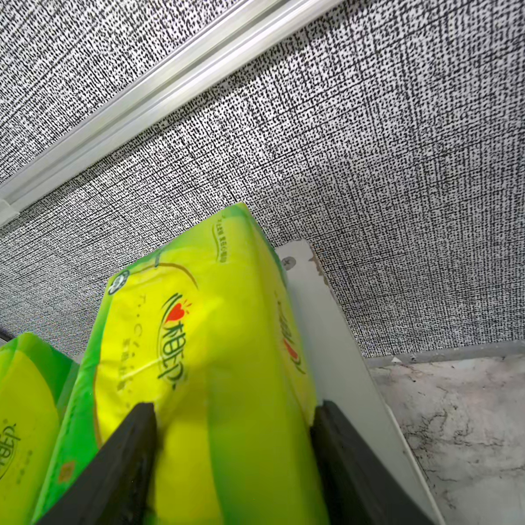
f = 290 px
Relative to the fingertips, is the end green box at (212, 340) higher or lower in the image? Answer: Higher
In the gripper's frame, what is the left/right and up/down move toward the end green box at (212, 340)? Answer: Left: 0.3 inches / up: 0.8 inches
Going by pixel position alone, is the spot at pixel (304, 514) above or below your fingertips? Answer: Below
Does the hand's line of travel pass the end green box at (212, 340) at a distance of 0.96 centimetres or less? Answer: No
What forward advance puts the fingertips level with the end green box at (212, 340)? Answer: 0.5 inches
